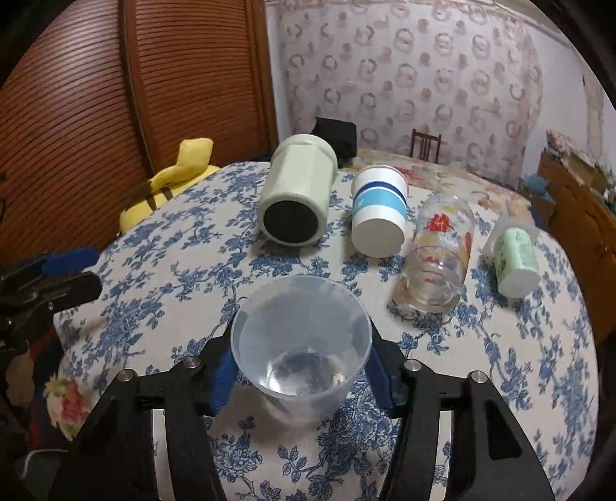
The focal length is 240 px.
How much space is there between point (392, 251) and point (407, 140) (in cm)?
191.5

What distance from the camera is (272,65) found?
1.633m

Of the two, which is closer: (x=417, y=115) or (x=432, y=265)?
(x=432, y=265)

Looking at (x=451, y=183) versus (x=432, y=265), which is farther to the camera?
(x=451, y=183)

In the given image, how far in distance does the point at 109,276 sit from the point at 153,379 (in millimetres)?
263

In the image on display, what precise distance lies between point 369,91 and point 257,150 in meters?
1.147

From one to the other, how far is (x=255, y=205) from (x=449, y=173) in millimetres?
1195

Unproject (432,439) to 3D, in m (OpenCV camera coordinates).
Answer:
(0.034, 0.048, 0.040)

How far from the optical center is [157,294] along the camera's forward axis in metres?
0.211

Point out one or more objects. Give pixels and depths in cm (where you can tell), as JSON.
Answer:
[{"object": "large pale green mug", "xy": [298, 193], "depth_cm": 20.5}, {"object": "clear plastic cup", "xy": [302, 347]}, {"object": "painted glass", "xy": [441, 254]}, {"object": "white-and-blue paper cup", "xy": [379, 214], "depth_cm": 19.8}, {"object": "small green cup", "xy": [514, 258]}, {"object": "floral bedspread", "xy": [154, 247], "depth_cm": 27.3}]

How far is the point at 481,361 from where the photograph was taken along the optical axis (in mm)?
133

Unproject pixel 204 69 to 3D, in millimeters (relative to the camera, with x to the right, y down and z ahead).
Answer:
(-416, -794, 716)

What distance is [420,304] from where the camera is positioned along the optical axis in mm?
176

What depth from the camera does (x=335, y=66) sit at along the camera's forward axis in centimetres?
151.1

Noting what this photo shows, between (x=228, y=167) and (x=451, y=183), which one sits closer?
(x=228, y=167)

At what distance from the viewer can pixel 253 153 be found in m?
1.195

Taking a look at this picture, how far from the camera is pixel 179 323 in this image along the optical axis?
18.5cm

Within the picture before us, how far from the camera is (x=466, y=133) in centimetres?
136.7
